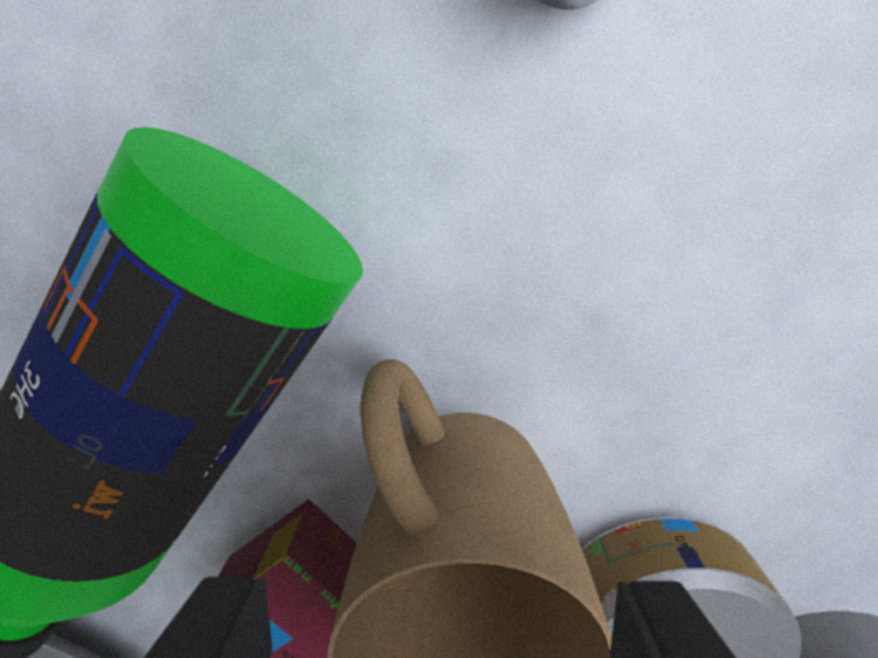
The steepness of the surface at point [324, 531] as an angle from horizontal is 90 deg.
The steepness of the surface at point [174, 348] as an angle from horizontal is 16 deg.
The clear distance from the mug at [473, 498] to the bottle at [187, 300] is 17 millimeters.
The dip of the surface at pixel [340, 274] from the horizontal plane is 90 deg.
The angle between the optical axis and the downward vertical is 20 deg.
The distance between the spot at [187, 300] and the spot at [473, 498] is 86 millimeters.
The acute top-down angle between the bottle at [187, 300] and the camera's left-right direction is 53 deg.
